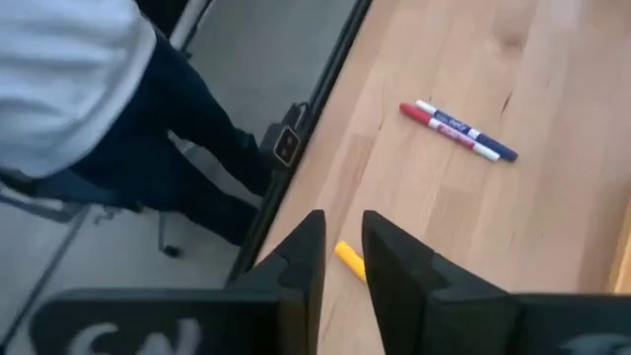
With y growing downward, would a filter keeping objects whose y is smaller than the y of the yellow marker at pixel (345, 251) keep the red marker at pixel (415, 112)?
yes
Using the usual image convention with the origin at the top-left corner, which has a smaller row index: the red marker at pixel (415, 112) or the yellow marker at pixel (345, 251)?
the red marker
